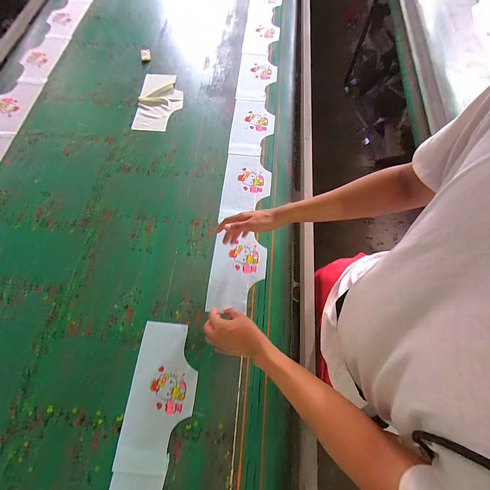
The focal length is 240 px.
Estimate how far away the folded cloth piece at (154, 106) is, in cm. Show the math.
Endpoints: (157, 74), (157, 131)
True span: about 22.1 cm
Apparent span = 131 - 74 = 57 px
Distance = focal length * true span / apparent span = 240 * 22.1 / 57 = 93.1 cm
